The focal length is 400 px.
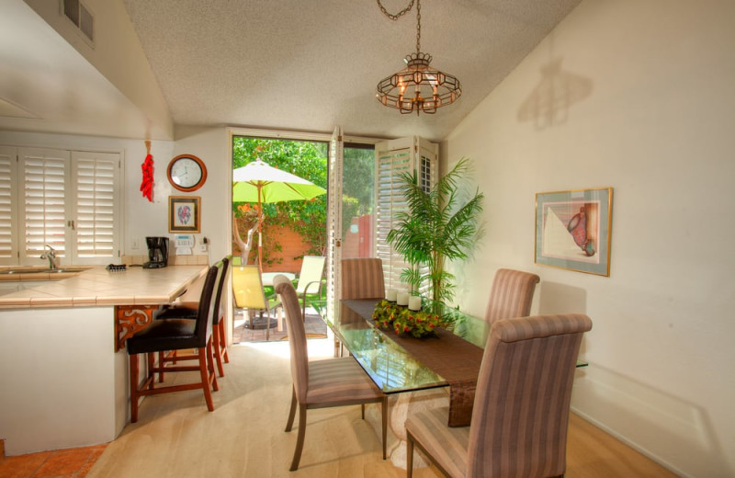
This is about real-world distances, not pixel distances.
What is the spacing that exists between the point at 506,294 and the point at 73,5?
2.84 meters

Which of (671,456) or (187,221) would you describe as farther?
(187,221)

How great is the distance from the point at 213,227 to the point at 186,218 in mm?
275

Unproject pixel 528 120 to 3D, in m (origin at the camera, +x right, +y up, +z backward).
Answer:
(1.29, 0.95, -3.21)

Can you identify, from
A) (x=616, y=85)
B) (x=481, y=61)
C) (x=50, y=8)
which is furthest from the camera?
(x=481, y=61)

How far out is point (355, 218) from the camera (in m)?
4.29

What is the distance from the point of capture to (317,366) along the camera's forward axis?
7.61 feet

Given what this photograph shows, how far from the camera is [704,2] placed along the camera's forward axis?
1.99m

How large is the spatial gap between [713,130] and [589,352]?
147cm

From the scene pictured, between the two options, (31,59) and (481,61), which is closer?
(31,59)

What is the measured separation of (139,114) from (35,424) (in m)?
2.08

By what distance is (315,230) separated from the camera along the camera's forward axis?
6977 millimetres

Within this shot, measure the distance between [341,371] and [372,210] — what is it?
240cm

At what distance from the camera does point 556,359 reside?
1.35m

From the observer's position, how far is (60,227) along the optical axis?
3.72 metres

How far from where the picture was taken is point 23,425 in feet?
7.25

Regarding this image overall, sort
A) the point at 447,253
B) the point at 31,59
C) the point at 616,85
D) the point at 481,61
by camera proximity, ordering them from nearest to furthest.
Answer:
1. the point at 31,59
2. the point at 616,85
3. the point at 481,61
4. the point at 447,253

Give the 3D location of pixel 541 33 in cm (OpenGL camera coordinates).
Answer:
(130, 153, -299)

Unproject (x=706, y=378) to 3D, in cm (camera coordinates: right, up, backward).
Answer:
(168, -69, -198)

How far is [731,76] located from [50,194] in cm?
496

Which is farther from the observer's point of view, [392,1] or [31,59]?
[392,1]

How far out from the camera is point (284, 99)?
358cm

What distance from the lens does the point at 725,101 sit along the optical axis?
6.24ft
